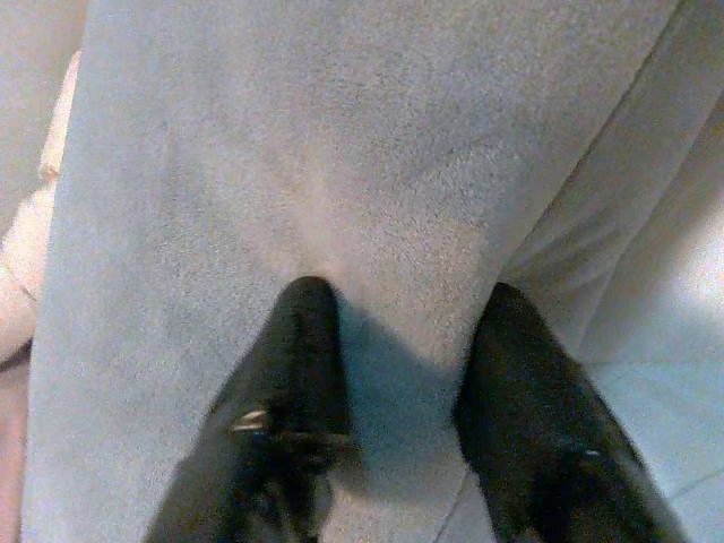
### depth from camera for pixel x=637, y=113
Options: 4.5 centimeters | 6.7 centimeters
6.7 centimeters

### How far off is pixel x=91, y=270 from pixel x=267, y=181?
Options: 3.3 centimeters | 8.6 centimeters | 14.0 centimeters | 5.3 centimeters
8.6 centimeters

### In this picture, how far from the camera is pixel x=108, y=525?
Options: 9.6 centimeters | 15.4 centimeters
15.4 centimeters

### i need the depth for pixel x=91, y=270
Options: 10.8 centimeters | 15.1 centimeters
15.1 centimeters

